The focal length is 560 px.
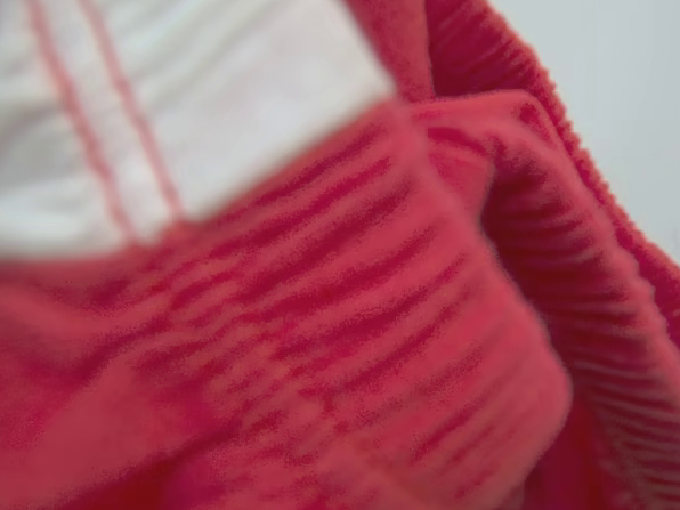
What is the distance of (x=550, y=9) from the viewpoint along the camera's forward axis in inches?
24.08

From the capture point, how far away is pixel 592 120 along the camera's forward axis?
60.9 cm

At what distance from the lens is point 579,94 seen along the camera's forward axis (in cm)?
61.2

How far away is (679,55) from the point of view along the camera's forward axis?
0.533 metres

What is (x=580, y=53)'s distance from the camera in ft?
1.971

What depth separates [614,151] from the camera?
1.975 feet

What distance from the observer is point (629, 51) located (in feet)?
1.855
